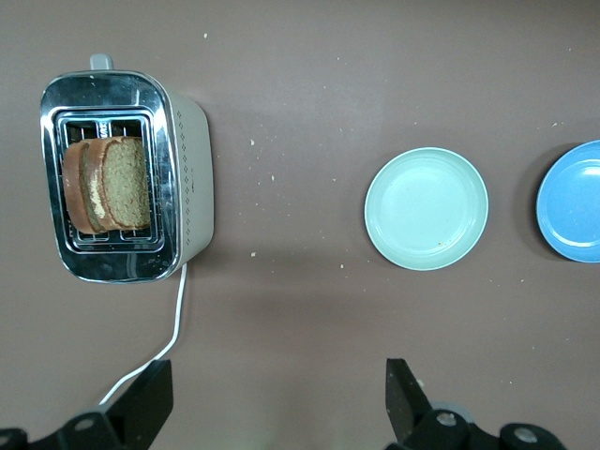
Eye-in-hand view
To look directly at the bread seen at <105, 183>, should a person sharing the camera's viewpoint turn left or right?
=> Left
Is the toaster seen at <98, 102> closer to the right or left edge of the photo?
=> Left
